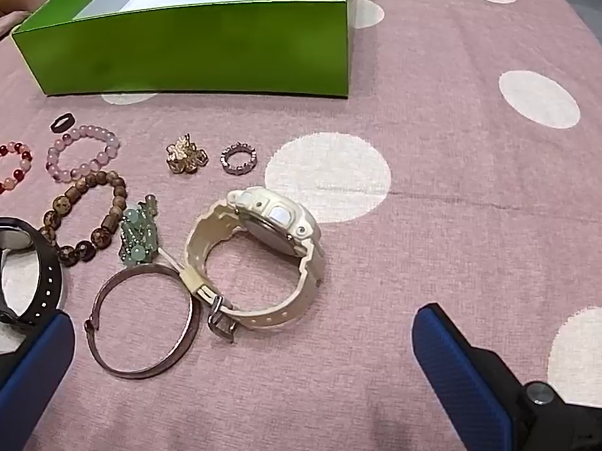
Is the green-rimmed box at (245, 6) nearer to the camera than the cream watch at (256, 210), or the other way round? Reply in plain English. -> Measured from the camera, the closer of the cream watch at (256, 210) and the green-rimmed box at (245, 6) is the cream watch.
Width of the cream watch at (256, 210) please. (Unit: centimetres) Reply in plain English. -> The cream watch at (256, 210) has a width of 6.2 cm.
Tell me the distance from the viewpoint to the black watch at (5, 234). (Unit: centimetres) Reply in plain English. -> The z-distance from the camera to the black watch at (5, 234) is 21.5 cm.
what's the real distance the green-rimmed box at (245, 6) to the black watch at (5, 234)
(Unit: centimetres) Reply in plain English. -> A string stretched from the green-rimmed box at (245, 6) to the black watch at (5, 234) would measure 20.3 cm.
